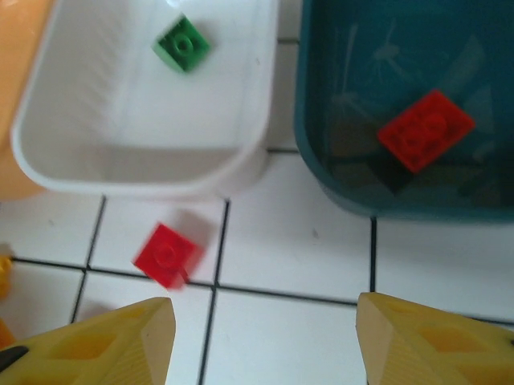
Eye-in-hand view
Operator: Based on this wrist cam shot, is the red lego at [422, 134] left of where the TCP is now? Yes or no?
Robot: no
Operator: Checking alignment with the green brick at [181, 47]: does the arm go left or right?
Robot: left
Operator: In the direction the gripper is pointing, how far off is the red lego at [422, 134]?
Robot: 12.3cm
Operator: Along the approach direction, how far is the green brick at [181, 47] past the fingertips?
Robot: 20.7cm
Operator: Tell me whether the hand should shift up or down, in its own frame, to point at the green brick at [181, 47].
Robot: up
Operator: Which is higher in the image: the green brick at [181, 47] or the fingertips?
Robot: the green brick at [181, 47]
